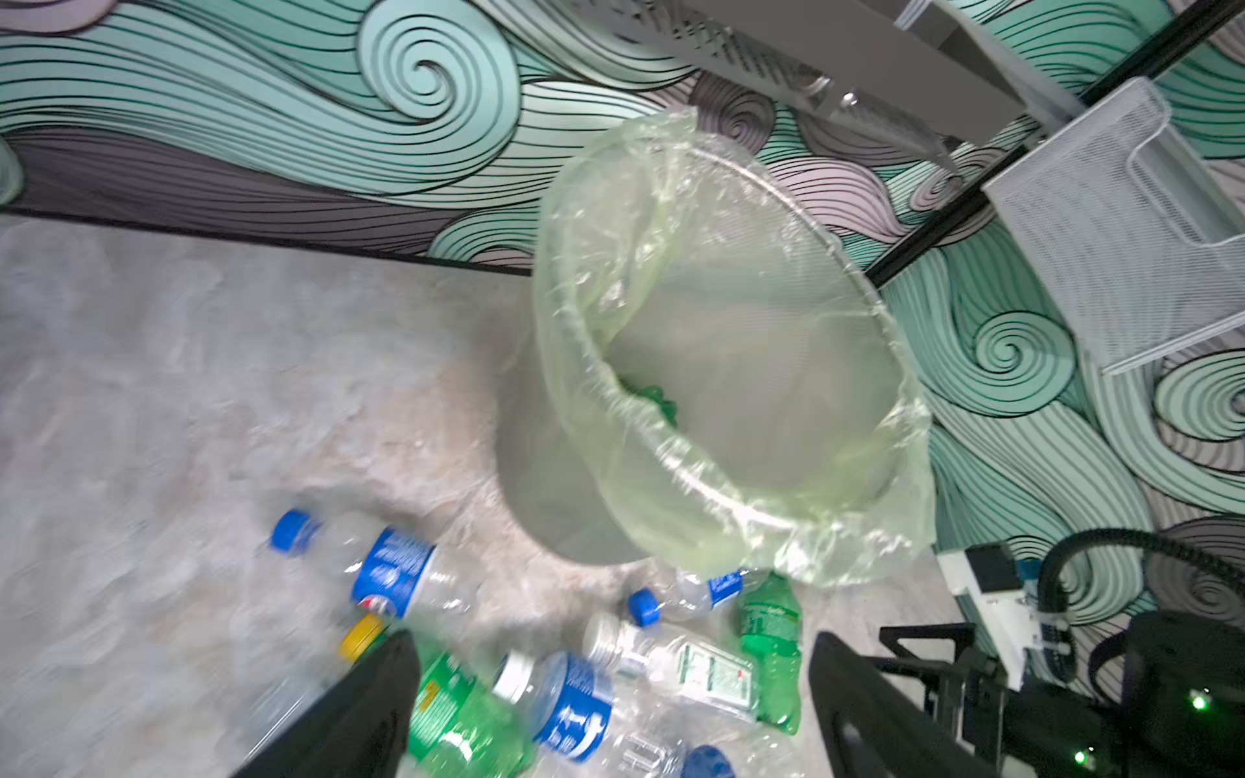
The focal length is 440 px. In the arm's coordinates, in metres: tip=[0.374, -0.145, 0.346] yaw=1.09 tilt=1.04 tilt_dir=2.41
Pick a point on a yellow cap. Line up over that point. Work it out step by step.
Yellow cap: at (369, 627)
Going straight down, the gripper lands at: (457, 667)
Error right in the picture ≈ -0.064 m
Error up in the picture ≈ 0.024 m
Picture right, in the arm's axes = (cos(yaw), sin(yaw)) = (cos(1.09), sin(1.09)) = (0.462, 0.887)
Picture up, in the arm's axes = (-sin(yaw), cos(yaw)) = (-0.887, 0.462)
Move = error right · picture right + error up · picture up = -0.064 · (0.462, 0.887) + 0.024 · (-0.887, 0.462) = (-0.051, -0.046) m
Goal = tip + move = (0.374, -0.145) + (-0.051, -0.046) = (0.323, -0.191) m
Distance to move = √((-0.051)² + (-0.046)²) = 0.069 m
Lined up already (within 0.02 m)? 0.069 ≥ 0.02, so no
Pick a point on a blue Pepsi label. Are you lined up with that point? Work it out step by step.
Blue Pepsi label: at (395, 563)
Going straight down, the gripper lands at: (457, 667)
Error right in the picture ≈ -0.056 m
Error up in the picture ≈ 0.063 m
Picture right, in the arm's axes = (cos(yaw), sin(yaw)) = (cos(1.09), sin(1.09)) = (0.462, 0.887)
Picture up, in the arm's axes = (-sin(yaw), cos(yaw)) = (-0.887, 0.462)
Move = error right · picture right + error up · picture up = -0.056 · (0.462, 0.887) + 0.063 · (-0.887, 0.462) = (-0.082, -0.021) m
Goal = tip + move = (0.374, -0.145) + (-0.082, -0.021) = (0.292, -0.166) m
Distance to move = √((-0.082)² + (-0.021)²) = 0.085 m
Lined up (within 0.02 m)? 0.085 ≥ 0.02, so no
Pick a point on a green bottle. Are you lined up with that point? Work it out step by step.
Green bottle: at (767, 606)
Going straight down, the gripper lands at: (457, 667)
Error right in the picture ≈ 0.299 m
Error up in the picture ≈ 0.049 m
Picture right, in the arm's axes = (cos(yaw), sin(yaw)) = (cos(1.09), sin(1.09)) = (0.462, 0.887)
Picture up, in the arm's axes = (-sin(yaw), cos(yaw)) = (-0.887, 0.462)
Move = error right · picture right + error up · picture up = 0.299 · (0.462, 0.887) + 0.049 · (-0.887, 0.462) = (0.095, 0.288) m
Goal = tip + move = (0.374, -0.145) + (0.095, 0.288) = (0.469, 0.143) m
Distance to move = √(0.095² + 0.288²) = 0.303 m
Lined up (within 0.02 m)? 0.303 ≥ 0.02, so no
